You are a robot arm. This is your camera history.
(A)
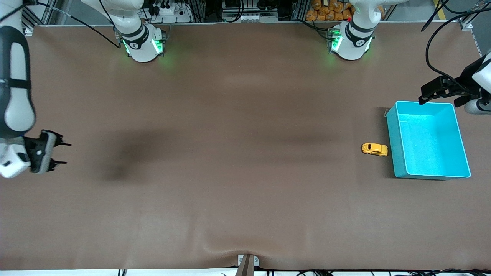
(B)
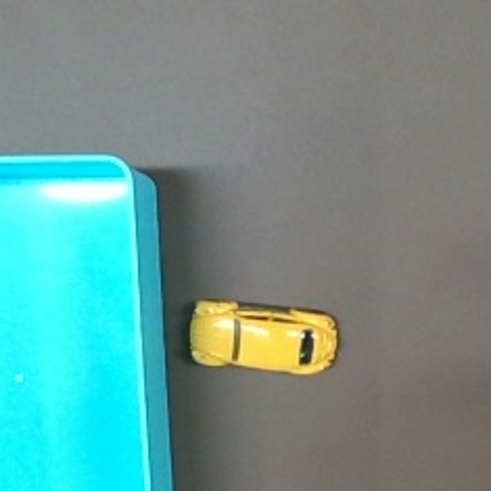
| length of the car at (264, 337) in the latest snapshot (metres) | 0.110 |
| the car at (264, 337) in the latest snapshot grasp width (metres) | 0.044 |
